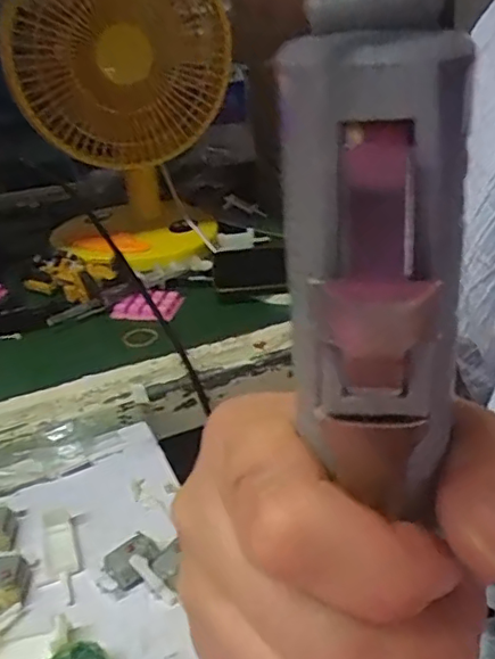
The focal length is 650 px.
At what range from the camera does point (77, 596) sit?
35.0cm

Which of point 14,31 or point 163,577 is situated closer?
point 163,577

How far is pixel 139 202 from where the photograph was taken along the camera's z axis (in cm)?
84.2

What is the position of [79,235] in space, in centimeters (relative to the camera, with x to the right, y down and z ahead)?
(-19.6, -11.0, 74.6)

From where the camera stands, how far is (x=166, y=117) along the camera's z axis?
0.65 meters

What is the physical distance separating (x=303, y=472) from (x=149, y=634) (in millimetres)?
246

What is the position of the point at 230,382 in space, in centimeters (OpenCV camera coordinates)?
(-1.4, 4.2, 51.4)

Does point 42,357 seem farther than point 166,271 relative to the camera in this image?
No

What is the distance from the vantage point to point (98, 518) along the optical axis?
0.40 m

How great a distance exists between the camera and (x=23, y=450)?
1.478 ft

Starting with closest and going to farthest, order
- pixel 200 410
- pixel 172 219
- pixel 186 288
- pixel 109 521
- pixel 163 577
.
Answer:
pixel 163 577
pixel 109 521
pixel 200 410
pixel 186 288
pixel 172 219

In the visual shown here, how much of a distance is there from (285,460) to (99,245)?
0.61 meters

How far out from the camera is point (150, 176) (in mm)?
803

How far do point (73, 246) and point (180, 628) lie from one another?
0.47m

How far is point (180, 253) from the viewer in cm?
70.9

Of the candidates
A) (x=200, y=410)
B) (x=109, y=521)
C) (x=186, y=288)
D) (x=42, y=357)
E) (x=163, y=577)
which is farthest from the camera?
(x=186, y=288)

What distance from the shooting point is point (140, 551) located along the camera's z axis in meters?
0.36

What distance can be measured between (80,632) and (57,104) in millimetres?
483

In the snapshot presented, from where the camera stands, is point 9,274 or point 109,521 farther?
point 9,274

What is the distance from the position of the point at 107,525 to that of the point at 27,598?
0.197 ft

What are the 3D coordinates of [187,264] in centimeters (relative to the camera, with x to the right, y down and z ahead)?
(-6.5, -7.0, 69.3)

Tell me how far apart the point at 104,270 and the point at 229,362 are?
0.21m

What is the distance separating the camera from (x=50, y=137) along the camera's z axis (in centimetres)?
63.3
